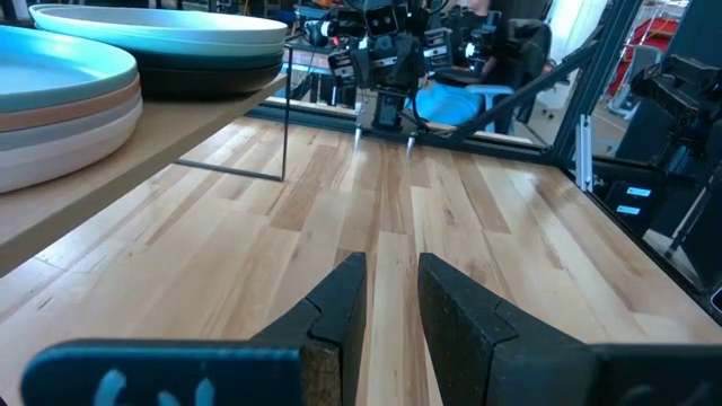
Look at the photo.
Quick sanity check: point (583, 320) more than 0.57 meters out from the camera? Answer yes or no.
No.
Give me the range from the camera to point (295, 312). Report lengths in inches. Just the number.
2.7
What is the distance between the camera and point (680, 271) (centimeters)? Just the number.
44.9
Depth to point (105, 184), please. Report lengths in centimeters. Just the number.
17.4
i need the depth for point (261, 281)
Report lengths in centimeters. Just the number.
33.7
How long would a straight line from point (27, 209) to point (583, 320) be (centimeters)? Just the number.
41.9
